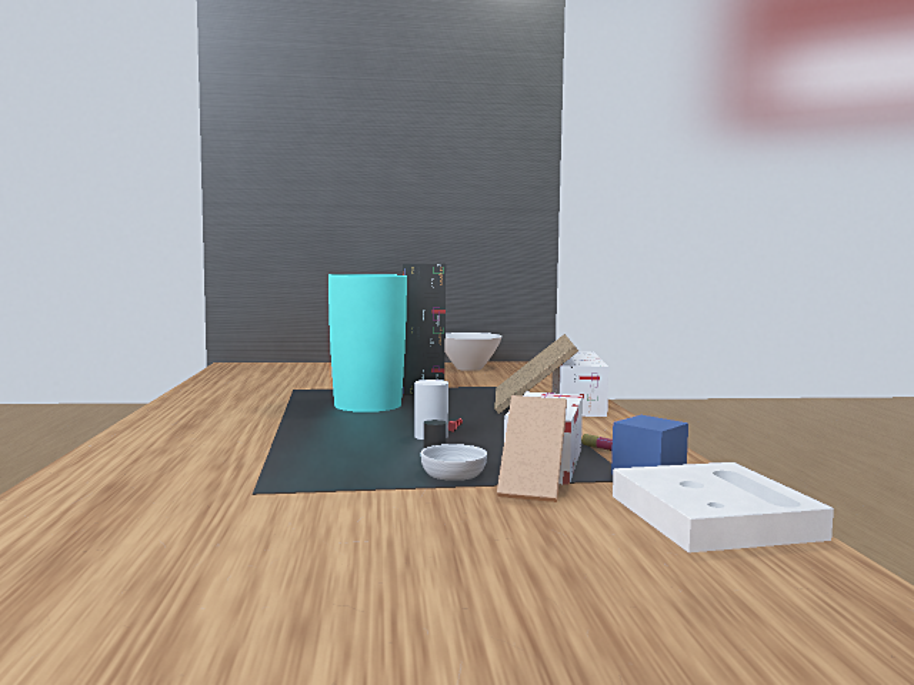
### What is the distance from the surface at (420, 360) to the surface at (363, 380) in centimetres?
12.3 cm.

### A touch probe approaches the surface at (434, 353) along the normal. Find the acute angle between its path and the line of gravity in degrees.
90 degrees.

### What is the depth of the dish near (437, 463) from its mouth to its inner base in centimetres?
1.2 cm.

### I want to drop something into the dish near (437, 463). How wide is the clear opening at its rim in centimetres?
4.9 cm.

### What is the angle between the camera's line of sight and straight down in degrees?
84 degrees.

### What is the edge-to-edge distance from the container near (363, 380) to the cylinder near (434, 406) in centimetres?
10.9 cm.

